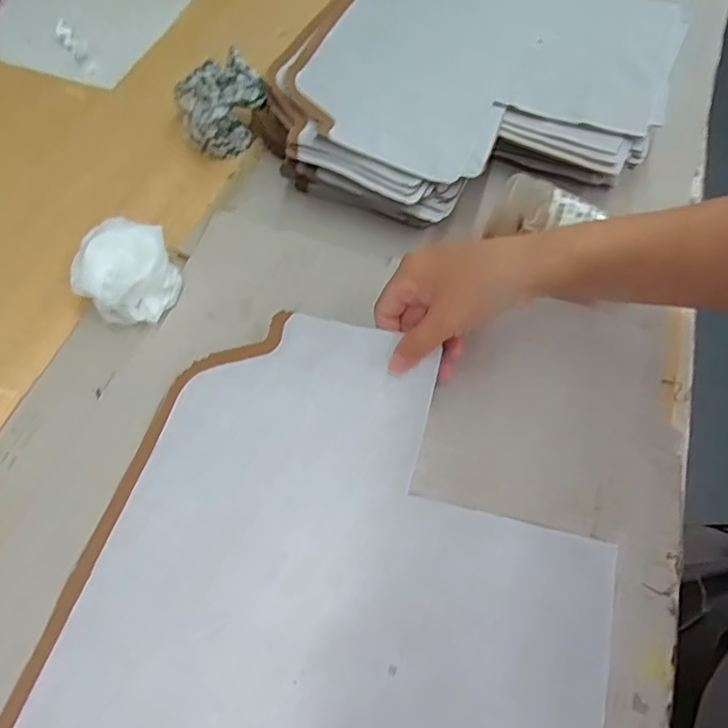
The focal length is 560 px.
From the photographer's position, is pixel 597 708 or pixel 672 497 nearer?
pixel 597 708

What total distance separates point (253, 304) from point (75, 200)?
20.5 cm

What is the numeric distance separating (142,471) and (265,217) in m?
0.235

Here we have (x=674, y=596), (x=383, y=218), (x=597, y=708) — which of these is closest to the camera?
(x=597, y=708)

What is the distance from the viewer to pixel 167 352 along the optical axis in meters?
0.433

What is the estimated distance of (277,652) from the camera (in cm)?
32.3

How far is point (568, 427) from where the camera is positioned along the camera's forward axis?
392 mm

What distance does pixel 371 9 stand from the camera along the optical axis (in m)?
0.587

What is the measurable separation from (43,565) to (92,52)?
0.532m

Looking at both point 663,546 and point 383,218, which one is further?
point 383,218

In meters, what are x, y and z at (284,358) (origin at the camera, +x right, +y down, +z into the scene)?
(-0.058, -0.004, 0.405)

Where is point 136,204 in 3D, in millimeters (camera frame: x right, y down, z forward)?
(-203, -143, 501)

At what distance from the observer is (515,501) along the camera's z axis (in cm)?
36.5

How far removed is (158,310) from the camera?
437 millimetres

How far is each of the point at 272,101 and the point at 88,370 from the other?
27.8cm

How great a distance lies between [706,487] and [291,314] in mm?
487

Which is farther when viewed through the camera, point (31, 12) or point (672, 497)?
point (31, 12)

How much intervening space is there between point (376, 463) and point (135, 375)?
194 mm

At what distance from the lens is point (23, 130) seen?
0.555m

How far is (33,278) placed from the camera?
451mm

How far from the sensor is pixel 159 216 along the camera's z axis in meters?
0.489

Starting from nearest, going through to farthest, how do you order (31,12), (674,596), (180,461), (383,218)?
1. (674,596)
2. (180,461)
3. (383,218)
4. (31,12)

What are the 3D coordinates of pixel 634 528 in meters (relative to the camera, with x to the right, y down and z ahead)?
(0.171, 0.104, 0.354)
